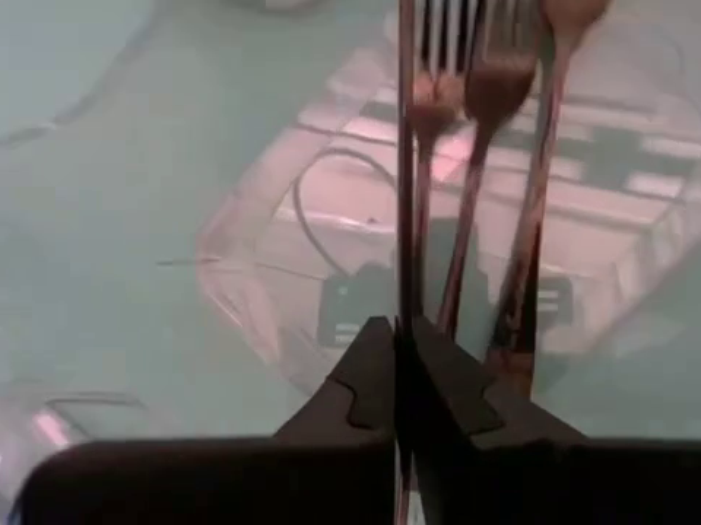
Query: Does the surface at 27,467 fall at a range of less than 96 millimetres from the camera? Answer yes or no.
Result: No
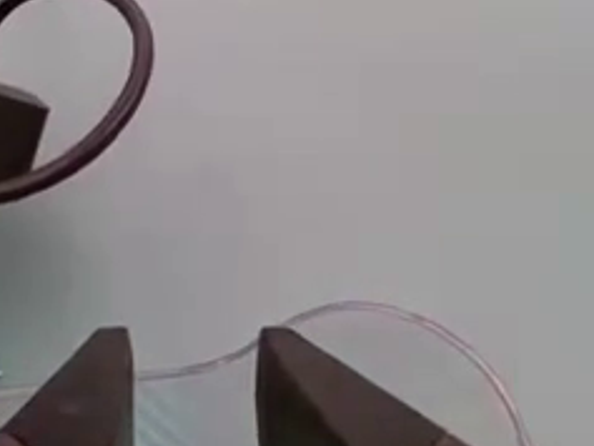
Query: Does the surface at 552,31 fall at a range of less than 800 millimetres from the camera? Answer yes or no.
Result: Yes
